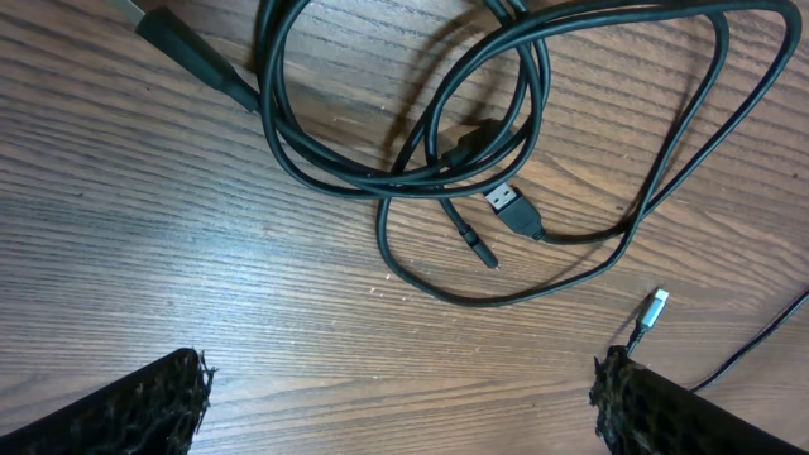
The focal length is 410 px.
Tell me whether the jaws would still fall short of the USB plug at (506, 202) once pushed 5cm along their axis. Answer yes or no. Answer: yes
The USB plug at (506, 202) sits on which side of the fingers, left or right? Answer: To bring the tool in line with the USB plug at (506, 202), nudge it right.
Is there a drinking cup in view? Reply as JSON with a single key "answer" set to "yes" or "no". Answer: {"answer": "no"}
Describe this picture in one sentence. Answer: Several dark cables with metal-tipped connectors lie loosely coiled on a brown wood-grain surface, with two black gripper fingers showing at the bottom corners.
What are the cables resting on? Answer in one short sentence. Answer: The cables are resting on a wood-grain surface.
